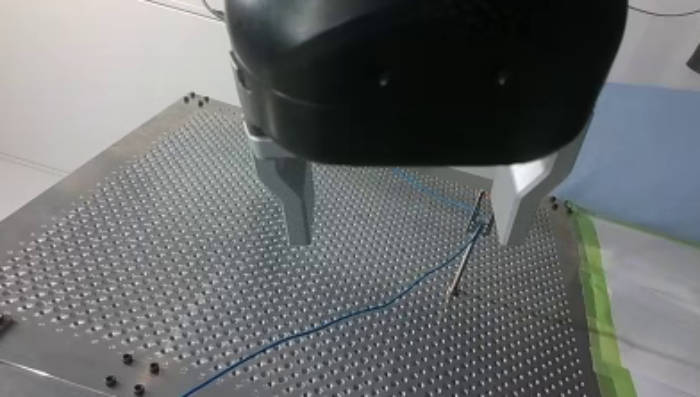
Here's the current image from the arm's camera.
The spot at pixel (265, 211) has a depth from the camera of 84.5cm.
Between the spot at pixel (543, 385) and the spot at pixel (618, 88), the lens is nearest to the spot at pixel (543, 385).
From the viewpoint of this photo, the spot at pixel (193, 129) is 102.3cm away.
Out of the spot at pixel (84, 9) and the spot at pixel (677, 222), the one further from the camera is the spot at pixel (84, 9).
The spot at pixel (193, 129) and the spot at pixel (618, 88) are 107.8cm apart.
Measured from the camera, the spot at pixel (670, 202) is 120.0cm away.
